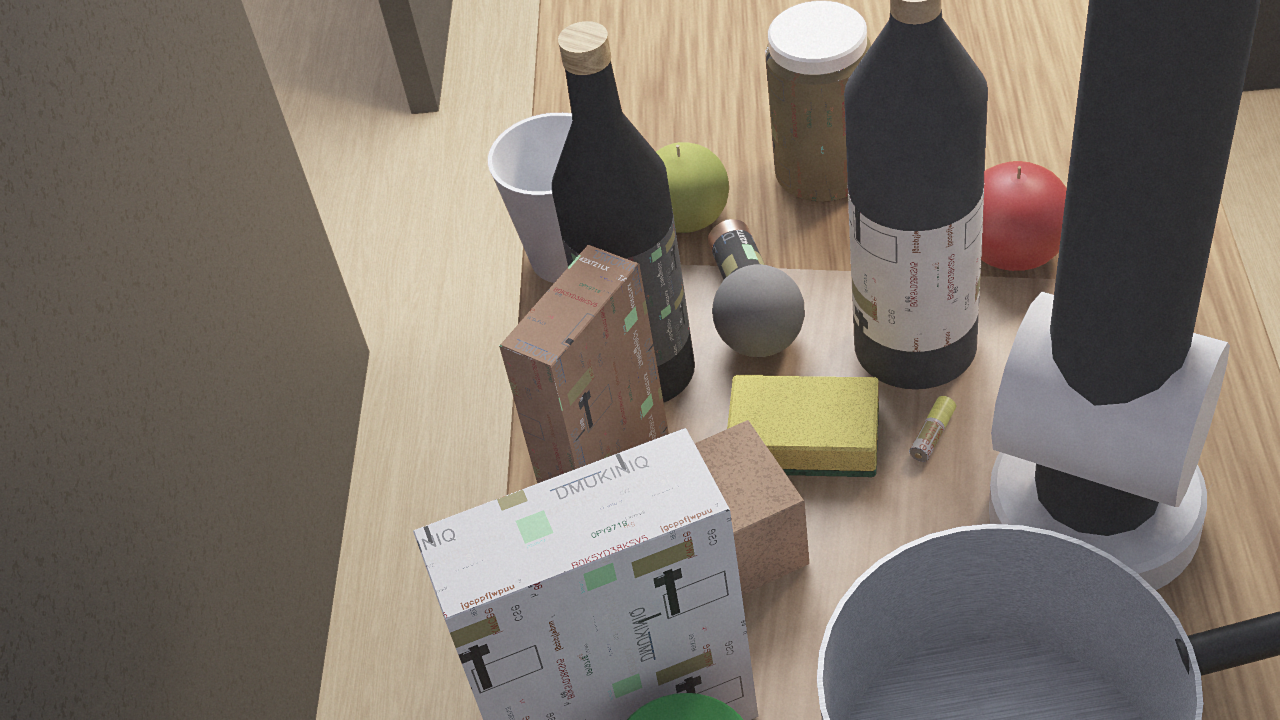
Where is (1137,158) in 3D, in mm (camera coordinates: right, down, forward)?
(246, -100, 816)

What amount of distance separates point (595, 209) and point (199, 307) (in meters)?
0.61

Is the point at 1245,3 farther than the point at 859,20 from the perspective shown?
No

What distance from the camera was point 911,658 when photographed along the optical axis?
3.337ft

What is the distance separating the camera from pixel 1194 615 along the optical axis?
1.02 meters

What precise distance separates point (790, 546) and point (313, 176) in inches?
58.48

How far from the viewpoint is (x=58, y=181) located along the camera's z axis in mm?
1244

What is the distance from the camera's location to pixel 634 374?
3.520 feet

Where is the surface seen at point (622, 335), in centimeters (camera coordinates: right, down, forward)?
(-1.1, -1.5, 104.0)

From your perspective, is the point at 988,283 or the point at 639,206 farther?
the point at 988,283

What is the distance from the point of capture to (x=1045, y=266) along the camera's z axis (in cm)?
122.8

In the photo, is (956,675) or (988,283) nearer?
(956,675)

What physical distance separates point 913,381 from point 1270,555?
0.26 m

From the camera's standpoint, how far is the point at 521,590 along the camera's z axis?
83.3 centimetres

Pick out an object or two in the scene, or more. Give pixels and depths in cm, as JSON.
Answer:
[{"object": "ball", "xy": [758, 310], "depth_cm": 115.4}, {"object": "box", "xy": [586, 367], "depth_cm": 101.4}]

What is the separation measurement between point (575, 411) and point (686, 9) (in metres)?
0.59

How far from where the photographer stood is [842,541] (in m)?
1.09

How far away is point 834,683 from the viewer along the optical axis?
94.1 cm
